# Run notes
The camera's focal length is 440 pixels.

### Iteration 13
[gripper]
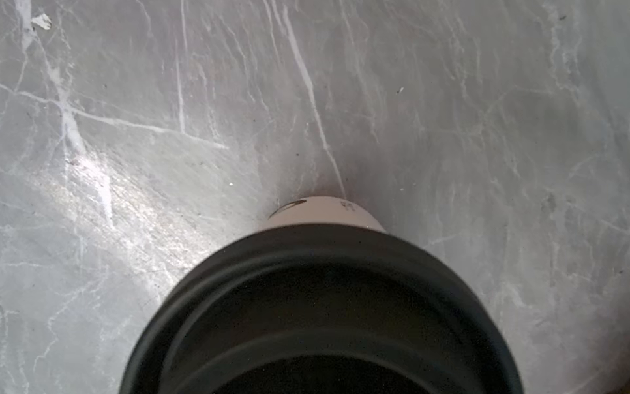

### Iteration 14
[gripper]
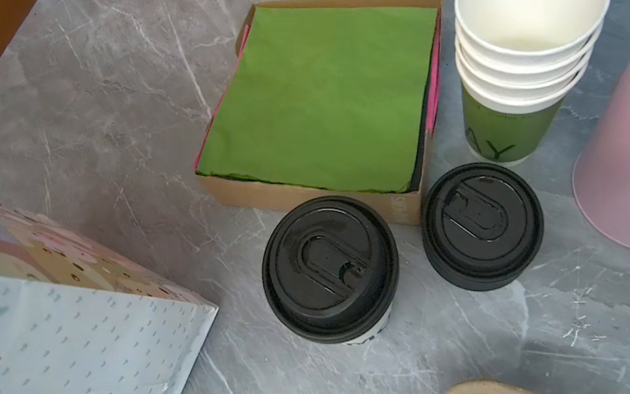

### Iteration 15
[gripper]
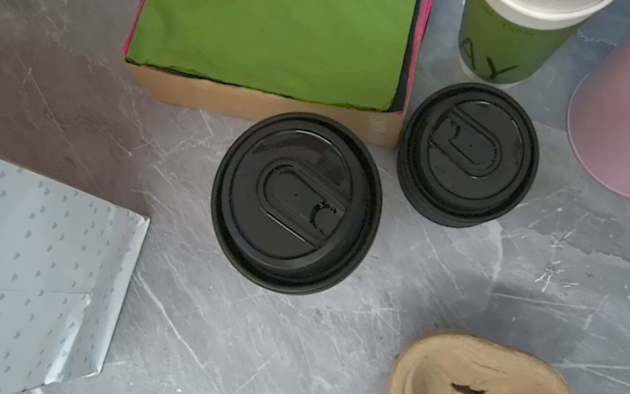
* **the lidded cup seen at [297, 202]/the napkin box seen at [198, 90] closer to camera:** The lidded cup
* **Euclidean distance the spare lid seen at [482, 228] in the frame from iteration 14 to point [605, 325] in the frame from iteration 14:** 0.115 m
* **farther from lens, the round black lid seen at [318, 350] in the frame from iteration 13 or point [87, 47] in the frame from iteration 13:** Point [87, 47] in the frame from iteration 13
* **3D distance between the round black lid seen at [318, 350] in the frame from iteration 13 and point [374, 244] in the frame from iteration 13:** 0.022 m
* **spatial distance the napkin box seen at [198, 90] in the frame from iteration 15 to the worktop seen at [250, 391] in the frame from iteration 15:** 0.208 m
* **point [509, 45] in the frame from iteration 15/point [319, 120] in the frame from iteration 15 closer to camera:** Point [319, 120] in the frame from iteration 15
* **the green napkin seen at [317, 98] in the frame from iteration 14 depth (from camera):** 0.427 m
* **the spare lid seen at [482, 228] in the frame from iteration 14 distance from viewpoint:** 0.330 m
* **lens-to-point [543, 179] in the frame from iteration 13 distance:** 0.192 m
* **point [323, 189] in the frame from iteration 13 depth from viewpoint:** 0.194 m
